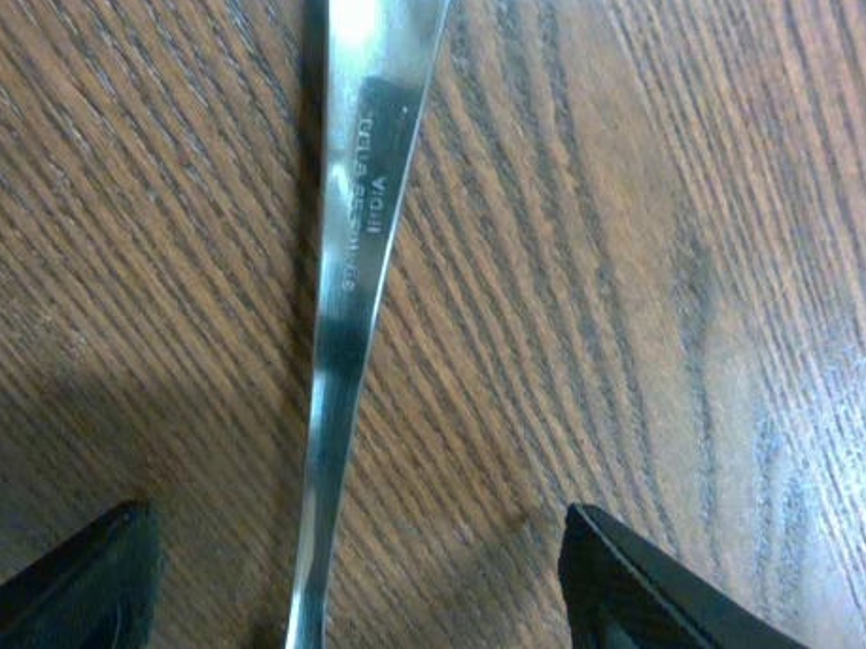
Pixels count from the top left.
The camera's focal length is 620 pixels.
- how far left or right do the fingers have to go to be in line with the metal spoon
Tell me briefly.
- 5 mm to the right, roughly.
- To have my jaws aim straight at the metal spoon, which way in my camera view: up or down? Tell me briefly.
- Needs to go up.
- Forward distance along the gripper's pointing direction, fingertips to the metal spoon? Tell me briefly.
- 14 mm from the fingertips.
